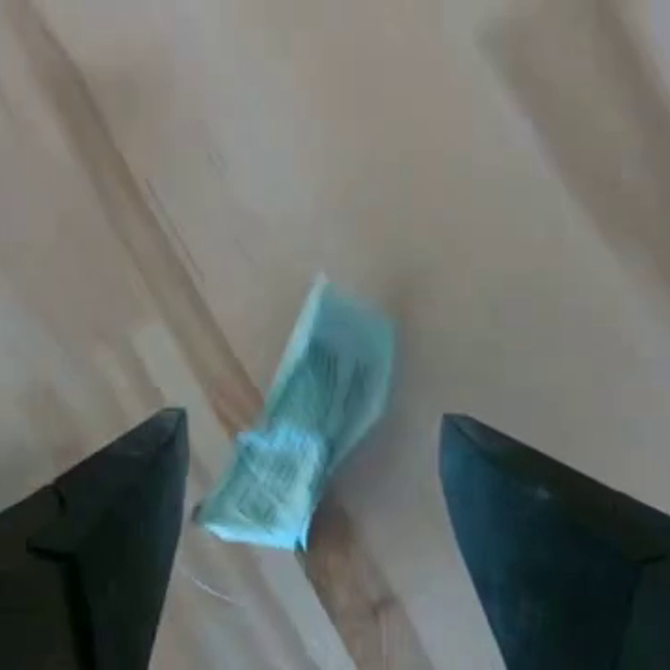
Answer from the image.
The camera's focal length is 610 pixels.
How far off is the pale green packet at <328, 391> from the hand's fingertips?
Around 2.4 cm to the pale green packet at <328, 391>.
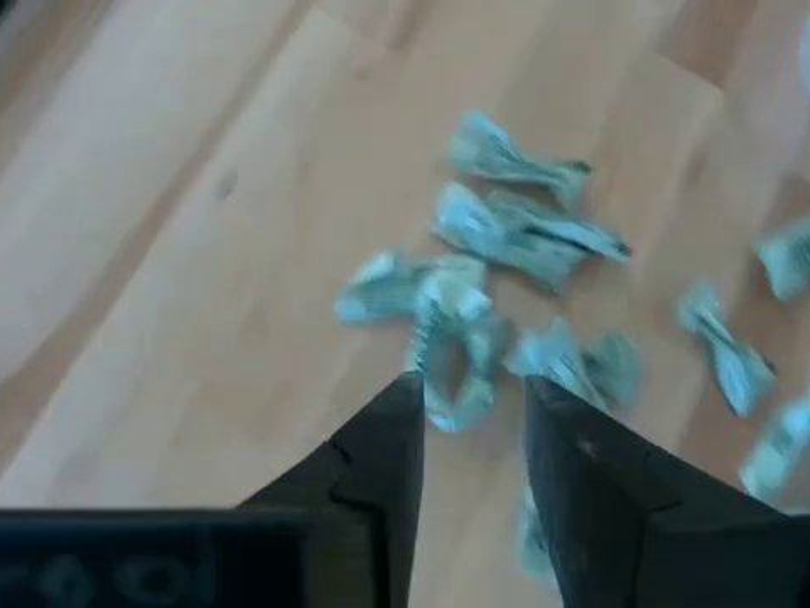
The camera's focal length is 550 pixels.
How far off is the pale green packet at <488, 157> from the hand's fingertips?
Around 14.2 cm to the pale green packet at <488, 157>.
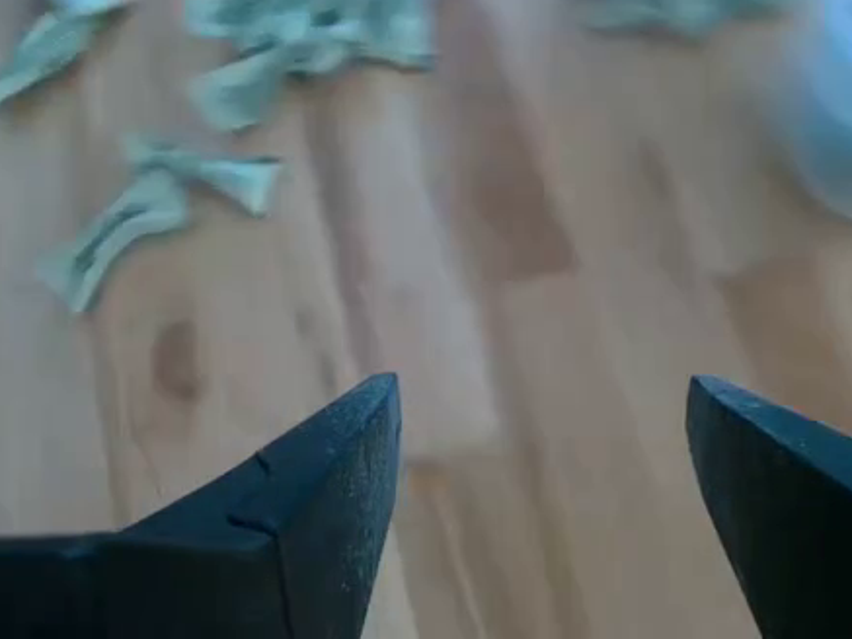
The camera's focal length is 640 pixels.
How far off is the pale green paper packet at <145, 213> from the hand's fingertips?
Around 21.2 cm to the pale green paper packet at <145, 213>.
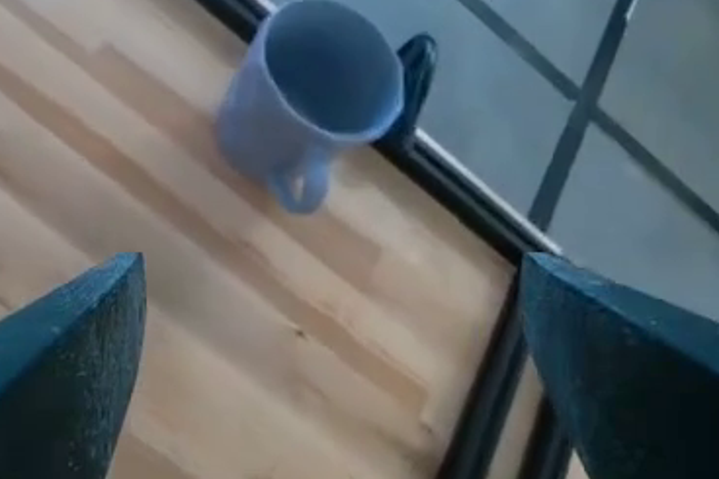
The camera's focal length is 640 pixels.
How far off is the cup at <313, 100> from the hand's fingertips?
Around 30.2 cm to the cup at <313, 100>.
